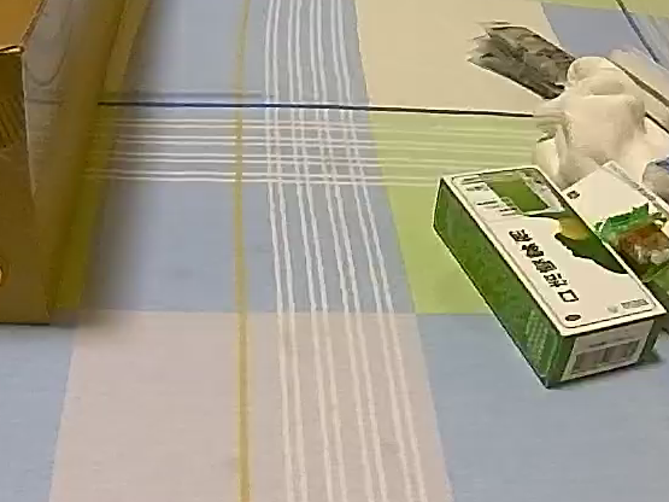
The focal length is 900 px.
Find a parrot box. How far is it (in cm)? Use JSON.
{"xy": [553, 285], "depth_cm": 37.7}
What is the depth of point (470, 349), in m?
0.388
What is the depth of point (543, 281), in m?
0.378
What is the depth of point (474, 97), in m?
0.548
